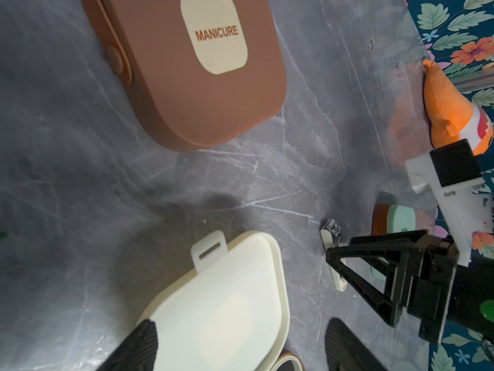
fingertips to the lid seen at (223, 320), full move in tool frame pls 1.6 cm left, then 5.7 cm down, then 4.7 cm forward
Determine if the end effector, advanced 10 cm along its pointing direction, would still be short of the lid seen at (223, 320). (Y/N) N
